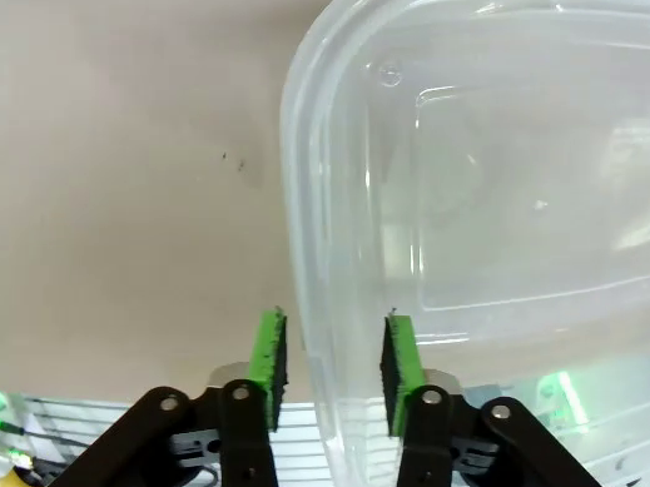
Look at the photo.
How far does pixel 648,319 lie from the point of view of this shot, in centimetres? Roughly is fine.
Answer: About 24 centimetres
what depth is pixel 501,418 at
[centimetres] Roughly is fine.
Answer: About 10 centimetres
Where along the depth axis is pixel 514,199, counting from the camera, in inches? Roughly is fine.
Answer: About 8 inches
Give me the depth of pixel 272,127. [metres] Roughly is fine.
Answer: About 0.18 metres
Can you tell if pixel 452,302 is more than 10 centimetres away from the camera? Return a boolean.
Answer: True
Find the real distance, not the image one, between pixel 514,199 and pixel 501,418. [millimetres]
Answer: About 121 millimetres
